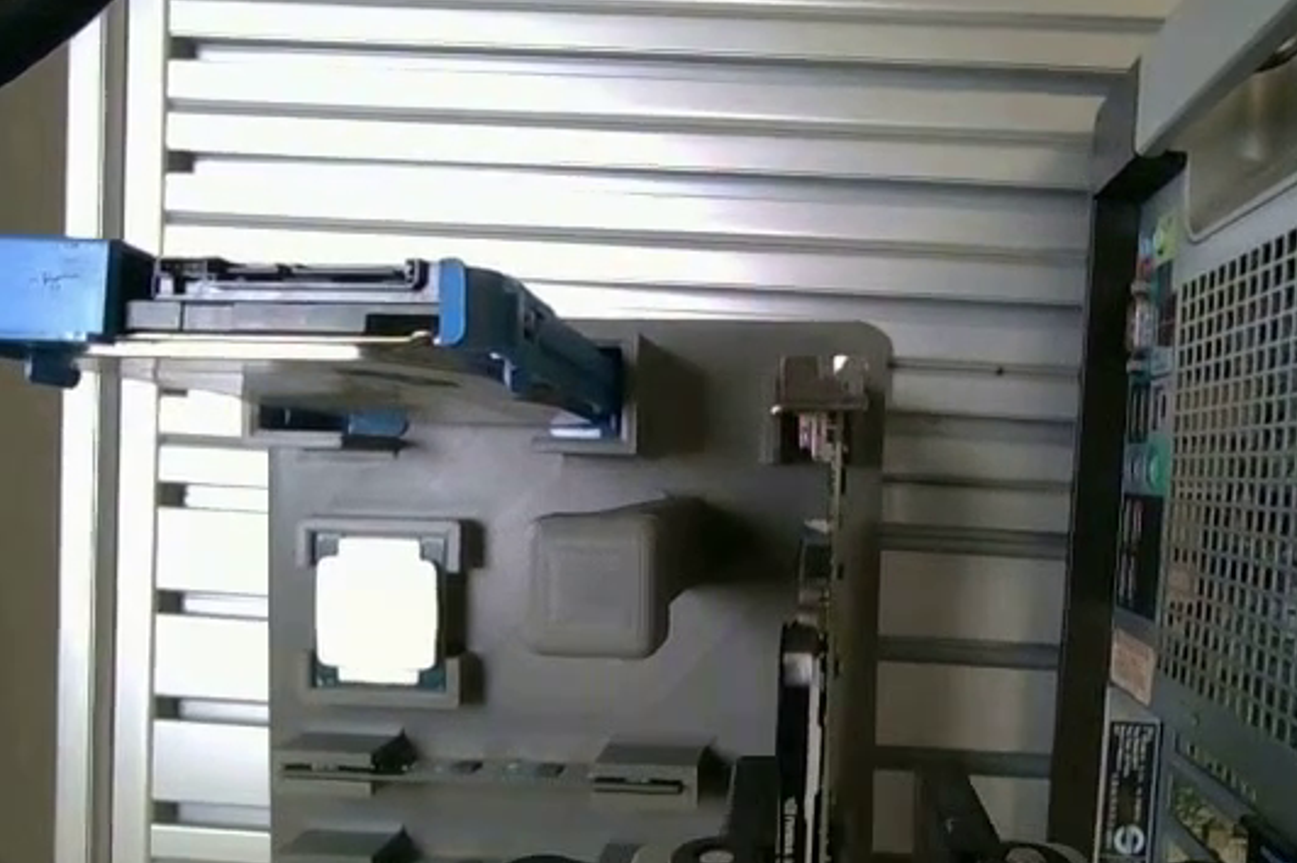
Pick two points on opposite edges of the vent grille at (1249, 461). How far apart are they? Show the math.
Real size ~ 11.0 cm
Edge pixels: (1238, 718), (1259, 250)
Size in the image = sqrt((1259 - 1238)**2 + (718 - 250)**2) = 468 px
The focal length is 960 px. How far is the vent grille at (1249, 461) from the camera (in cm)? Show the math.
Depth = focal length * real size / size in the image = 960 * 11.0 / 468 = 22.6 cm
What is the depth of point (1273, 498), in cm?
21.3
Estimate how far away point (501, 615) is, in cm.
33.9
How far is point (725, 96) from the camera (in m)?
0.336
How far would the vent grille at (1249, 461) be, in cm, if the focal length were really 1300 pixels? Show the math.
Depth = focal length * real size / size in the image = 1300 * 11.0 / 468 = 30.6 cm
